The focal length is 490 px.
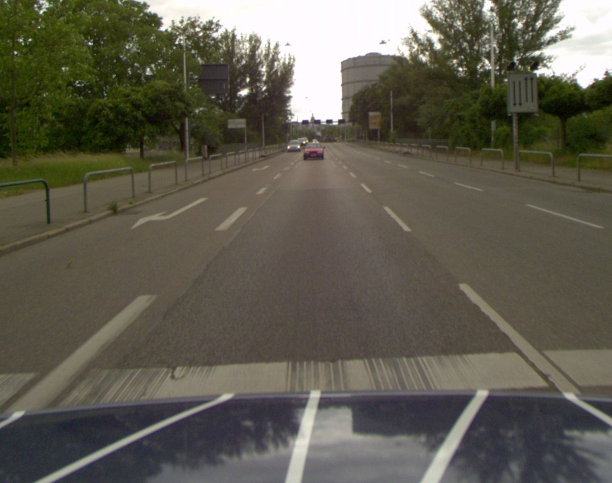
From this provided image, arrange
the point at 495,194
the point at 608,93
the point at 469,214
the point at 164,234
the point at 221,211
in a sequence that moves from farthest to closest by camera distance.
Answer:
the point at 608,93, the point at 495,194, the point at 221,211, the point at 469,214, the point at 164,234

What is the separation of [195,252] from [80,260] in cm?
174

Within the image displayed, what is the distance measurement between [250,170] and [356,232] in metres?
19.6

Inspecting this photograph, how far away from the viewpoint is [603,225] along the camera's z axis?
967 cm

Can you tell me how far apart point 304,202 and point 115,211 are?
4.72m

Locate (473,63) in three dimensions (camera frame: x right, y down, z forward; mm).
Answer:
(14530, -15230, 40220)

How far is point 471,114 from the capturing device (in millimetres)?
34886

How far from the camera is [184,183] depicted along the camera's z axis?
19.9 meters

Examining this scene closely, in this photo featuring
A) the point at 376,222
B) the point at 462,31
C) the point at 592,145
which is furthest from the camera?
the point at 462,31

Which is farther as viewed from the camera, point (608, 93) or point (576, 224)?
point (608, 93)

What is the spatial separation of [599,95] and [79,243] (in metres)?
18.0

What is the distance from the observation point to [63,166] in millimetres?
21881

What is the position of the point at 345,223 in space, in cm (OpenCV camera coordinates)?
(84, -41, 1048)

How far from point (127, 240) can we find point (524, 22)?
4167 centimetres

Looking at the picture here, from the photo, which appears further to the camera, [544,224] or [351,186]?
[351,186]

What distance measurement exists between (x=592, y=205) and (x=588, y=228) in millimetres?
3643

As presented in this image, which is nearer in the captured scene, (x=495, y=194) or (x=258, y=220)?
(x=258, y=220)

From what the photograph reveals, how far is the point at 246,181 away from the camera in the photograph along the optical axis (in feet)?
67.8

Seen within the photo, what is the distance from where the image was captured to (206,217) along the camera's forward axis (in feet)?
37.8

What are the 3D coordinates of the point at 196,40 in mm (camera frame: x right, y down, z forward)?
(-9570, -17561, 41028)

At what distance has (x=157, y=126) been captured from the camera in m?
30.1

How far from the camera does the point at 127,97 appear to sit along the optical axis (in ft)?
90.2

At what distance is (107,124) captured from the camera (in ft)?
86.8
